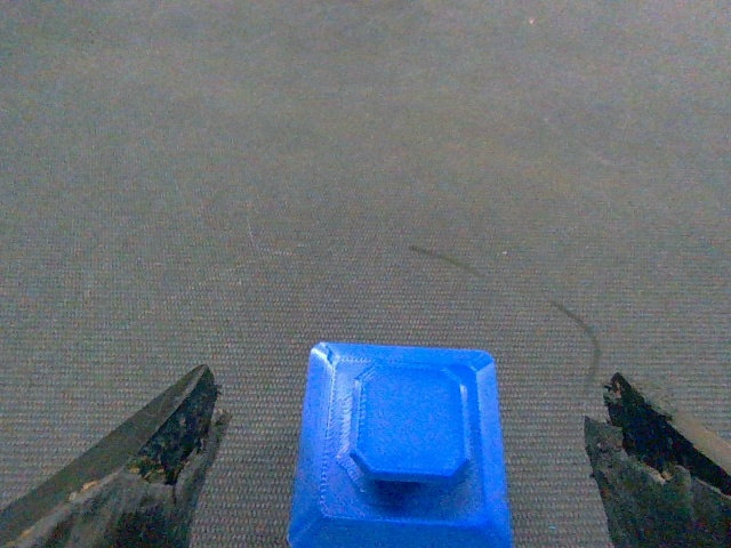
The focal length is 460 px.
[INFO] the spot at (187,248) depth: 22 centimeters
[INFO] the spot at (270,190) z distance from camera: 24 centimeters
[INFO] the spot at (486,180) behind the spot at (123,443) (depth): 18 centimeters
